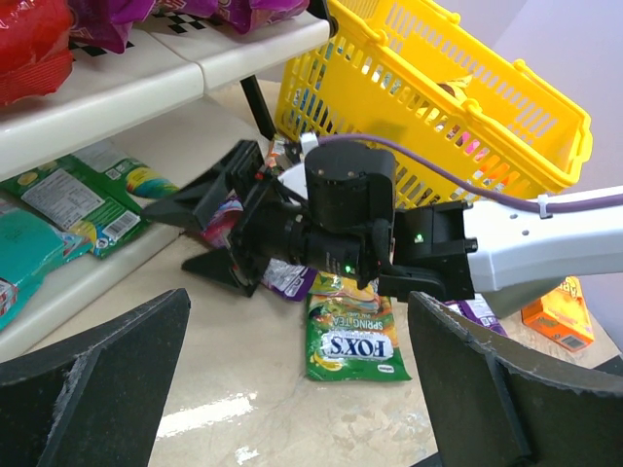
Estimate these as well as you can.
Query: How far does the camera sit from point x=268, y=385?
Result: Somewhere near 0.400 meters.
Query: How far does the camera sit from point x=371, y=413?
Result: Somewhere near 0.426 meters.
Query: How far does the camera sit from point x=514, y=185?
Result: Somewhere near 0.468 meters.
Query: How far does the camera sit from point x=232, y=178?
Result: Somewhere near 0.340 meters.
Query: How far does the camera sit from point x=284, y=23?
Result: Somewhere near 0.411 meters.
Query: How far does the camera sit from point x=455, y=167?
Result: Somewhere near 0.508 meters.
